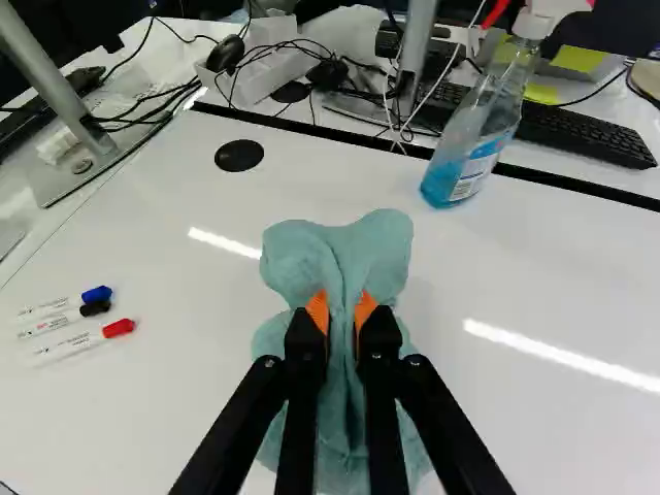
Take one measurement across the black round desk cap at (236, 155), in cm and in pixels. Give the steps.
Physical size ≈ 9.1 cm
Endpoints: (215, 155), (263, 155)
Size in the image = 263 − 215 = 48 px
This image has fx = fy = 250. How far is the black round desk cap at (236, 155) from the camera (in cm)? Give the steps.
Distance = focal length × physical size / size in the image = 250 × 9.1 / 48 = 47.4 cm
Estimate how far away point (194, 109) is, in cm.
54.9
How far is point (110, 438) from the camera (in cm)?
24.2
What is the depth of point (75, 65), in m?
0.73
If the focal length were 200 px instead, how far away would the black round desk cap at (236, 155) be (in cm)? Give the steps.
Distance = focal length × physical size / size in the image = 200 × 9.1 / 48 = 37.9 cm
